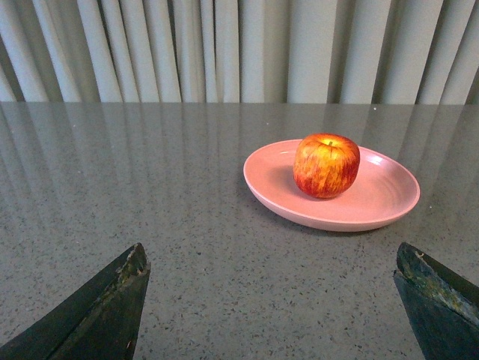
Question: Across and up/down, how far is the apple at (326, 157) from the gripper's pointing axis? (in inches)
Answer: The in-plane displacement from the gripper axis to the apple at (326, 157) amounts to 3.1 inches to the right and 2.3 inches down.

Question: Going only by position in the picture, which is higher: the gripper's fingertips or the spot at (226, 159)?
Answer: The spot at (226, 159) is higher in the picture.

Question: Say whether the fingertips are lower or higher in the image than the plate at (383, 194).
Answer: The fingertips are lower in the image.

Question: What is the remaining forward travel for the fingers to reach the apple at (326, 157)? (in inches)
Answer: That'd be 7.7 inches.

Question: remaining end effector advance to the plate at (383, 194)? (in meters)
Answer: Still 0.216 meters.

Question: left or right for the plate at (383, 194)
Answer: I'd say right.

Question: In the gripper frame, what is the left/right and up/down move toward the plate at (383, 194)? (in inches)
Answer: Shift 6.3 inches to the right and 4.5 inches down.

